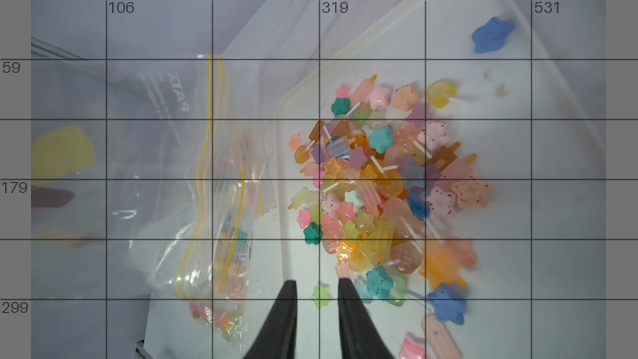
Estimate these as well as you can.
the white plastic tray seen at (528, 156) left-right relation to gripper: Right
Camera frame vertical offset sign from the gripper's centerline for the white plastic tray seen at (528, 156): Up
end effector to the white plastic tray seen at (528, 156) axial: 2.6 inches
